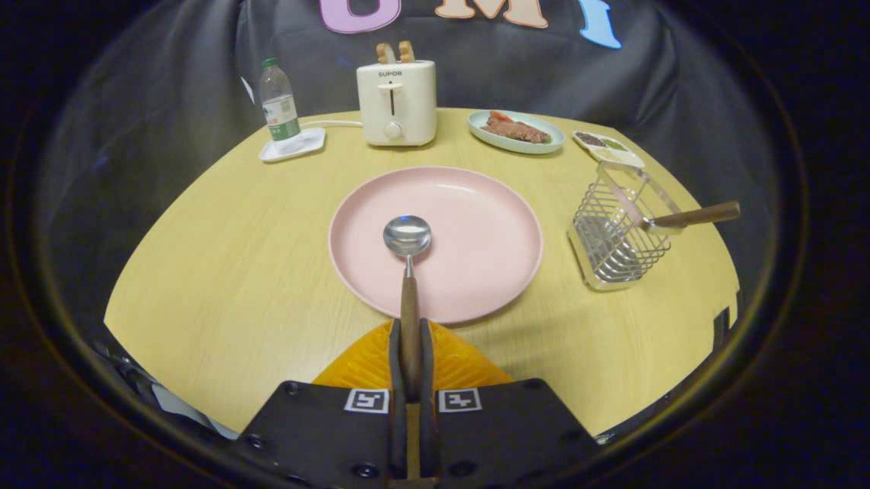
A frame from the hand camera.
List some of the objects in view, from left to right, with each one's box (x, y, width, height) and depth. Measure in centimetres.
plastic bottle: [259, 57, 43, 97], 35.0 cm
small white tray: [259, 128, 67, 35], 48.8 cm
pink plate: [328, 167, 215, 156], 24.0 cm
white toaster: [357, 60, 80, 86], 35.6 cm
cooked meat: [484, 112, 66, 32], 44.1 cm
small white tray: [572, 131, 73, 37], 40.1 cm

